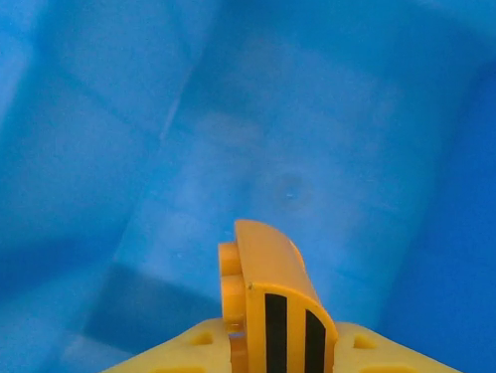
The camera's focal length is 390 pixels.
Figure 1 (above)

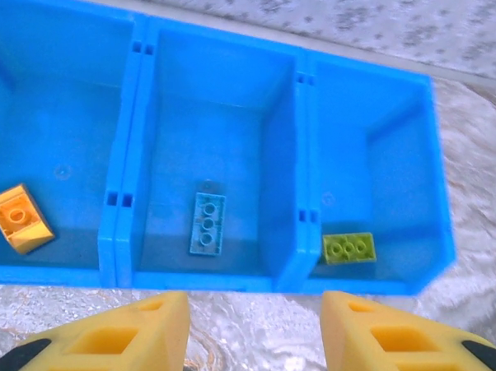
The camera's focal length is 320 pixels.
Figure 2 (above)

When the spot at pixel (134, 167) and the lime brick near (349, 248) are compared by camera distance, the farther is the lime brick near (349, 248).
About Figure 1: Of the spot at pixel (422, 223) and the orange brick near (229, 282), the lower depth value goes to the orange brick near (229, 282).
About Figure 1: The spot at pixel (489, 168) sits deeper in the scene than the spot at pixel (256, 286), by 8cm.
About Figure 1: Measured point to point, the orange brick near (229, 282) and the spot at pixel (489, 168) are 13cm apart.
